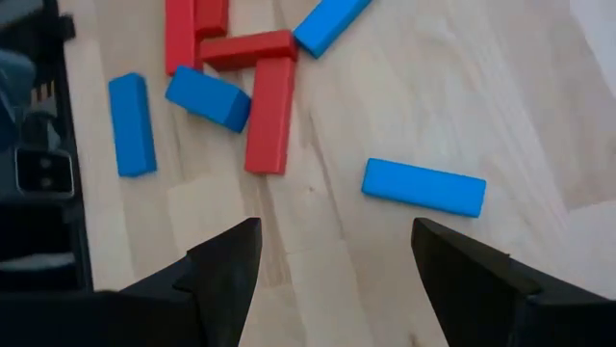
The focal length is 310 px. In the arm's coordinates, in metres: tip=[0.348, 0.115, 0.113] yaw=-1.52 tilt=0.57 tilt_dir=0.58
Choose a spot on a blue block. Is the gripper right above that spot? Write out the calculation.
Blue block: at (441, 191)
Where the gripper would land: (375, 222)
Offset right in the image ~ 0.043 m
Offset up in the image ~ 0.020 m
Image right, in the arm's axes = (cos(yaw), sin(yaw)) = (cos(-1.52), sin(-1.52)) = (0.051, -0.999)
Image up, in the arm's axes = (-sin(yaw), cos(yaw)) = (0.999, 0.051)
Move = offset right * image right + offset up * image up = 0.043 * (0.051, -0.999) + 0.020 * (0.999, 0.051) = (0.022, -0.042) m
New position = tip + move = (0.348, 0.115) + (0.022, -0.042) = (0.370, 0.073) m
Length of the move = sqrt(0.022**2 + (-0.042)**2) = 0.047 m
Lined up (within 0.02 m)? 0.047 >= 0.02, so no
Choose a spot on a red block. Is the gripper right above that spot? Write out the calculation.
Red block: at (232, 53)
Where the gripper would land: (375, 222)
Offset right in the image ~ -0.103 m
Offset up in the image ~ 0.128 m
Image right, in the arm's axes = (cos(yaw), sin(yaw)) = (cos(-1.52), sin(-1.52)) = (0.051, -0.999)
Image up, in the arm's axes = (-sin(yaw), cos(yaw)) = (0.999, 0.051)
Move = offset right * image right + offset up * image up = -0.103 * (0.051, -0.999) + 0.128 * (0.999, 0.051) = (0.123, 0.109) m
New position = tip + move = (0.348, 0.115) + (0.123, 0.109) = (0.471, 0.224) m
Length of the move = sqrt(0.123**2 + 0.109**2) = 0.164 m
Lined up (within 0.02 m)? 0.164 >= 0.02, so no
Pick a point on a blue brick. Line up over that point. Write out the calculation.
Blue brick: at (136, 154)
Where the gripper would land: (375, 222)
Offset right in the image ~ -0.196 m
Offset up in the image ~ 0.055 m
Image right, in the arm's axes = (cos(yaw), sin(yaw)) = (cos(-1.52), sin(-1.52)) = (0.051, -0.999)
Image up, in the arm's axes = (-sin(yaw), cos(yaw)) = (0.999, 0.051)
Move = offset right * image right + offset up * image up = -0.196 * (0.051, -0.999) + 0.055 * (0.999, 0.051) = (0.045, 0.199) m
New position = tip + move = (0.348, 0.115) + (0.045, 0.199) = (0.393, 0.314) m
Length of the move = sqrt(0.045**2 + 0.199**2) = 0.204 m
Lined up before moving (within 0.02 m)? 0.204 >= 0.02, so no
